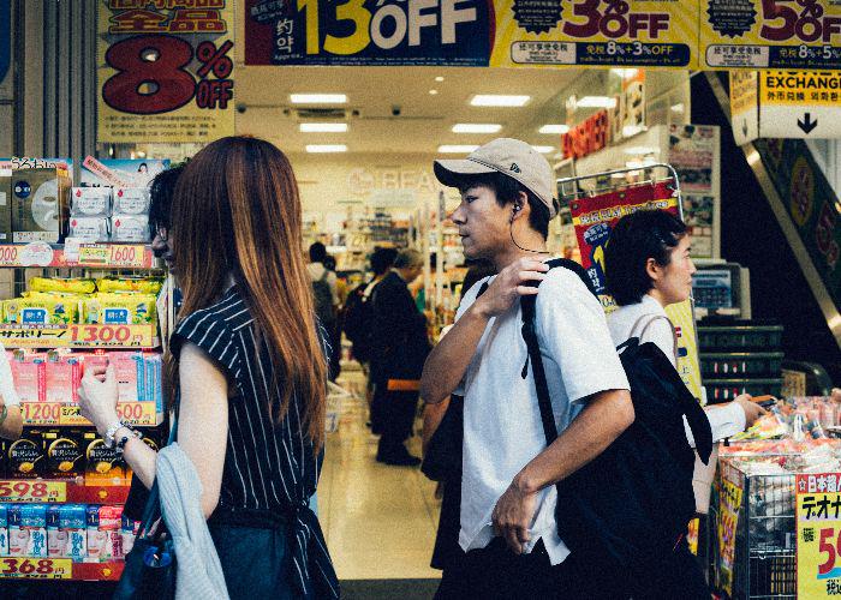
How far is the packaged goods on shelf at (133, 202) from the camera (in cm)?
317.2
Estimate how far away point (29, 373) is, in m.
2.980
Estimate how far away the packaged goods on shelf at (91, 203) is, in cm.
316.0
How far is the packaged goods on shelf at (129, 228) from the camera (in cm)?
311.9
